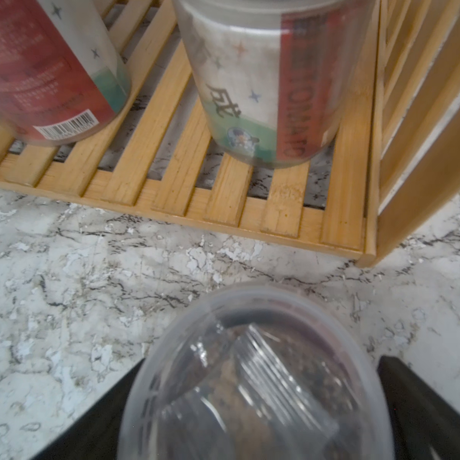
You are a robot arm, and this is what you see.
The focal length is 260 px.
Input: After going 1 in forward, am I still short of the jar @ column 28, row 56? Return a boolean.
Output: true
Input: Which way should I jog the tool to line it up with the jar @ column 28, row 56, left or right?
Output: left
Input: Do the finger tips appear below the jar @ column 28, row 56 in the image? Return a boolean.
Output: true
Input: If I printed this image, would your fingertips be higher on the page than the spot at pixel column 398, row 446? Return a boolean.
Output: true
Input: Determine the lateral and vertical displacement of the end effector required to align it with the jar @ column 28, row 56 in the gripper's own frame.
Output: left: 4.3 in, then up: 4.0 in
